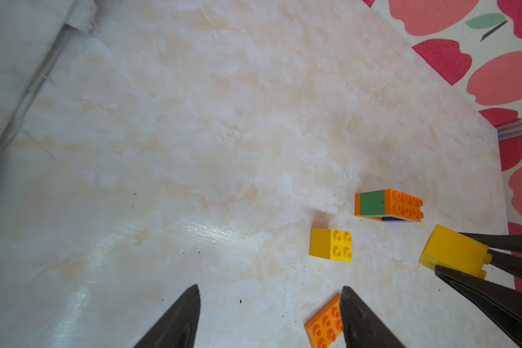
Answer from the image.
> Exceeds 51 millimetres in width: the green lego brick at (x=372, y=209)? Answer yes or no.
no
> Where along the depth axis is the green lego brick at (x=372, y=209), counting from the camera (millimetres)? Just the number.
283
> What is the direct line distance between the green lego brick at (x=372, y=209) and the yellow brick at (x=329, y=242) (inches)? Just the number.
3.7
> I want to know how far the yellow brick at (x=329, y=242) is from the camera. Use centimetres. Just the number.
23.4
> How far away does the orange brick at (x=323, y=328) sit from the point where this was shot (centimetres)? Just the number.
23.8
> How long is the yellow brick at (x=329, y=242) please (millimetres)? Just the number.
48
